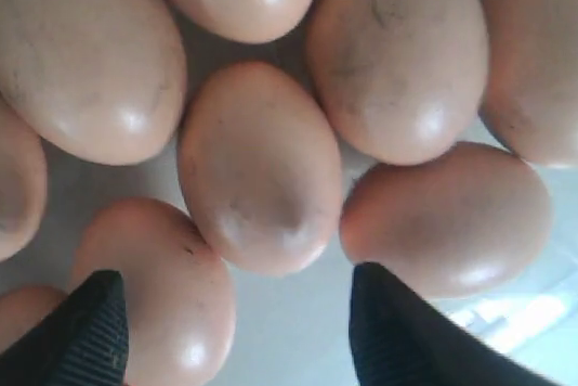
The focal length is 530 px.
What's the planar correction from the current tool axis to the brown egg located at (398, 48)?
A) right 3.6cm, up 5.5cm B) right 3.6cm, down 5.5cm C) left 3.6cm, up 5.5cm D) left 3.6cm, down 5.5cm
A
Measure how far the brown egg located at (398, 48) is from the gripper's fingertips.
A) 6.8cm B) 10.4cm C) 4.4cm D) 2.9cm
A
